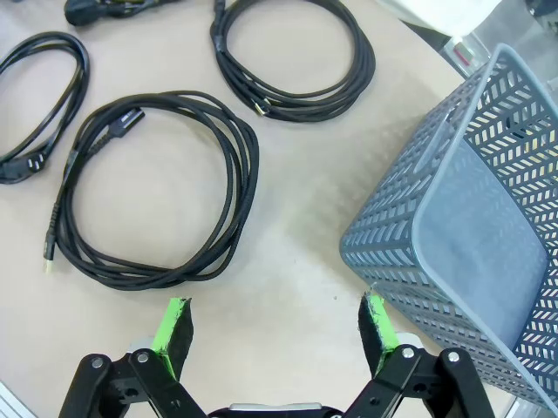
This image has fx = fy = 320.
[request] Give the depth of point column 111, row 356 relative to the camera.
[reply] 21.8 centimeters
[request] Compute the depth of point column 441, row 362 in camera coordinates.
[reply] 8.5 centimeters
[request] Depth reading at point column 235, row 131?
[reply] 23.5 centimeters
